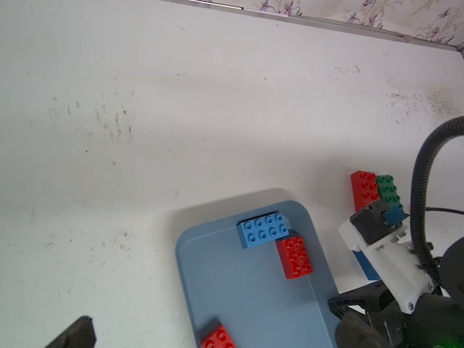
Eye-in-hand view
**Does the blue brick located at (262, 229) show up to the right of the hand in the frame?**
yep

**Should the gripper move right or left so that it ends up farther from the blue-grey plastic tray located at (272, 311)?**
left

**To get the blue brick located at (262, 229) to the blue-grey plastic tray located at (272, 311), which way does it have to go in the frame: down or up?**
down

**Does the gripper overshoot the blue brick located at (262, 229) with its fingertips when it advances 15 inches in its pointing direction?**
yep

